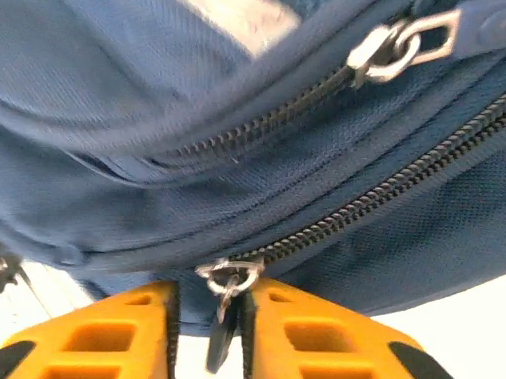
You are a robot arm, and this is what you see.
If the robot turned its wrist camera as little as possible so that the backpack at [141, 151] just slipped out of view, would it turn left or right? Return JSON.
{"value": "right"}

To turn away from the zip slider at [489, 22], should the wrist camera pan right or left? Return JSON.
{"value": "left"}

